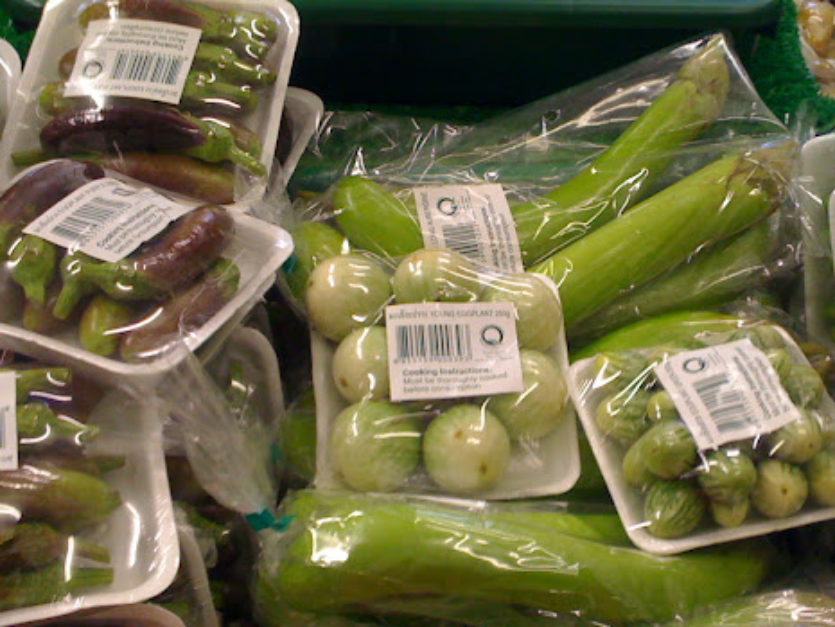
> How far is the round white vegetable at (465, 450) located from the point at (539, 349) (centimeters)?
8.2
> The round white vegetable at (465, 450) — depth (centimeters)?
66.0
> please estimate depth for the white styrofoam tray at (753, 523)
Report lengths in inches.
26.2
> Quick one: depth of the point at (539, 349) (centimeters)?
71.7
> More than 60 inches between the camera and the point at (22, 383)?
No
